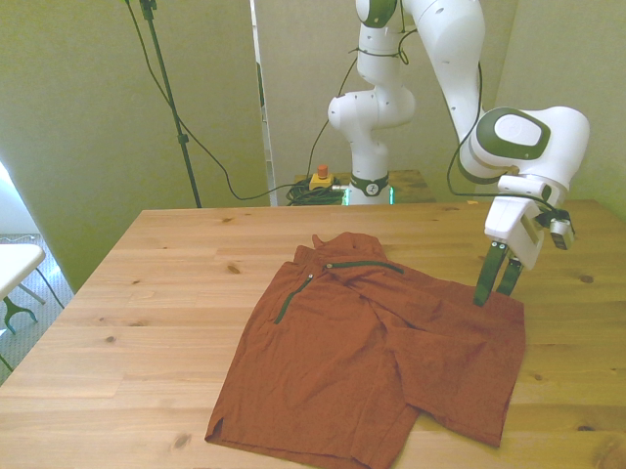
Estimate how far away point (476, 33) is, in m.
0.67
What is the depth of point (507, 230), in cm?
55.0
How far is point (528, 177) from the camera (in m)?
0.61
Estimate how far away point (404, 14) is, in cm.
77.7
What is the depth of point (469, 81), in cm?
73.6
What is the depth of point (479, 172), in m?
0.70
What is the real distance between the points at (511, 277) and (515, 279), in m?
0.009
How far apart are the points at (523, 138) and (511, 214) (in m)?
0.14
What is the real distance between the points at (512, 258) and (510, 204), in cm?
15.6
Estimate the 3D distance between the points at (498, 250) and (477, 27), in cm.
38.8
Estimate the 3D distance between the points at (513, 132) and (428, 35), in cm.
23.9
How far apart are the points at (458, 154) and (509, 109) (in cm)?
15.1
